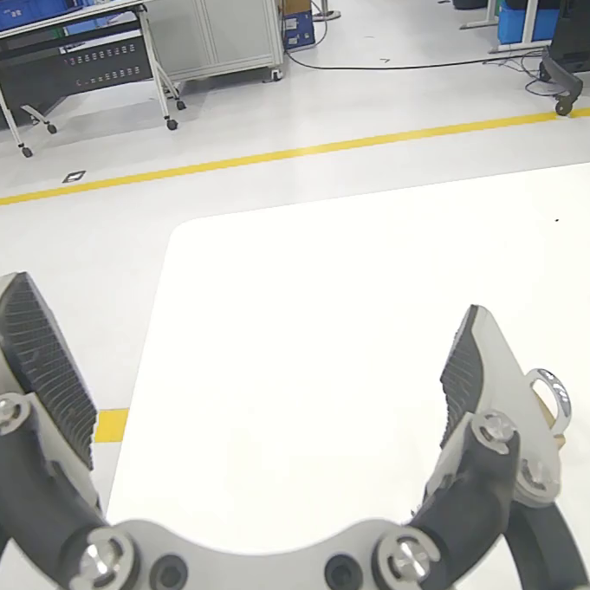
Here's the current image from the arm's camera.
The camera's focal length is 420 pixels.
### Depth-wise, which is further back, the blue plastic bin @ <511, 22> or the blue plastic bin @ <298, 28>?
blue plastic bin @ <298, 28>

